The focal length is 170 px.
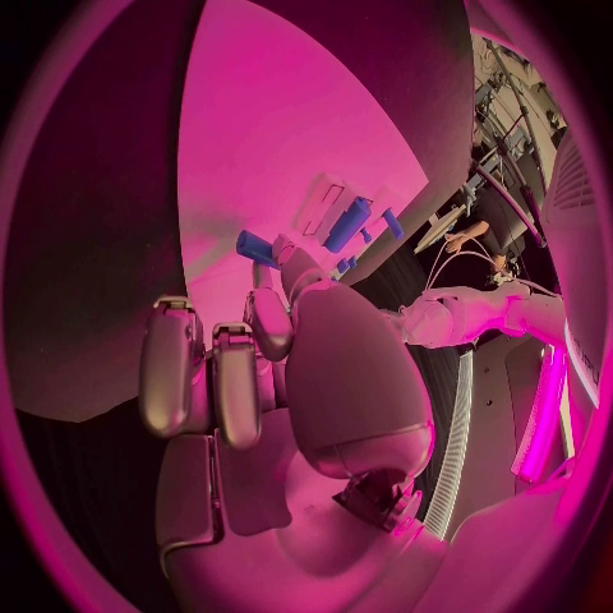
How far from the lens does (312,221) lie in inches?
6.27

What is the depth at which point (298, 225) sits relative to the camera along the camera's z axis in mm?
168

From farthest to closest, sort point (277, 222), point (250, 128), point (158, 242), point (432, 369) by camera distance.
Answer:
point (432, 369)
point (277, 222)
point (158, 242)
point (250, 128)

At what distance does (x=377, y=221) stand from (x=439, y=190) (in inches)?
11.39

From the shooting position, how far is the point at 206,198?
3.55 inches

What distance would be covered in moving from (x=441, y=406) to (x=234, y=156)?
2.386 meters

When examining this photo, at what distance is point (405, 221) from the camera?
0.396 metres

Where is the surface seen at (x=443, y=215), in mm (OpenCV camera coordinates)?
(1325, -673, 1184)

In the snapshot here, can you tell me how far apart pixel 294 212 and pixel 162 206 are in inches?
4.31

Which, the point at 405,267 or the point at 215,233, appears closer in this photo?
the point at 215,233

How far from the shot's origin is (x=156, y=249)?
3.75 inches

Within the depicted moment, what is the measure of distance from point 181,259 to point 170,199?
0.048m

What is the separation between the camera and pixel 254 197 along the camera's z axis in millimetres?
113

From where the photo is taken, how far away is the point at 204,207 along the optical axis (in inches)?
3.73

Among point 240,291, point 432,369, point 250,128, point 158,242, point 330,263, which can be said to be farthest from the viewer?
point 432,369

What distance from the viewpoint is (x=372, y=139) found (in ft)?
0.390

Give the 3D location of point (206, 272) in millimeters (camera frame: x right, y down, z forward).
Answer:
(-88, -24, 144)

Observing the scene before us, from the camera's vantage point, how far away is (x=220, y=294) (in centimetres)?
18.9

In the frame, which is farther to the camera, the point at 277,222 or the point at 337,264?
the point at 337,264

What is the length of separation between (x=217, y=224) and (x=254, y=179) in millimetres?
38

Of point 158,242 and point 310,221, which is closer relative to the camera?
point 158,242

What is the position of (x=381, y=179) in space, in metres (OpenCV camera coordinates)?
(0.099, -0.125, 0.177)

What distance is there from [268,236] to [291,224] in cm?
2.5
